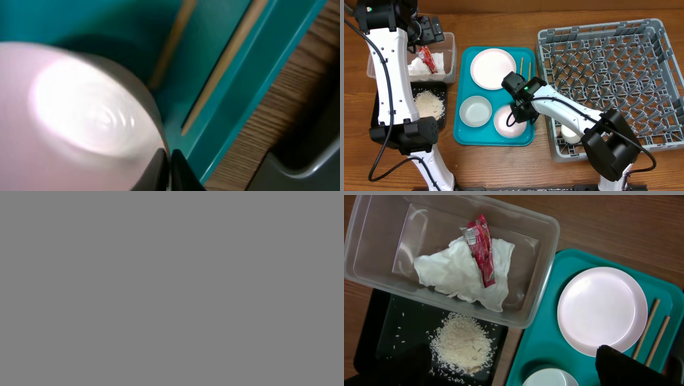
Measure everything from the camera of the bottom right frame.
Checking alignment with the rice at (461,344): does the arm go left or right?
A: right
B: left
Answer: B
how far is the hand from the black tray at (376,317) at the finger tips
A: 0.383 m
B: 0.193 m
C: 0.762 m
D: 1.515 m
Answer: A
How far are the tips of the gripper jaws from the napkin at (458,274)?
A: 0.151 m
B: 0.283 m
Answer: B
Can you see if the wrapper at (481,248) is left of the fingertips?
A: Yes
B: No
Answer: A
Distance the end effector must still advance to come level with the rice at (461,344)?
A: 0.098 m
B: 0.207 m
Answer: B
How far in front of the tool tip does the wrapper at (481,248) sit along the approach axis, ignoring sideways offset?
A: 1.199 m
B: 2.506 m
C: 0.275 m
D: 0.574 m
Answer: C
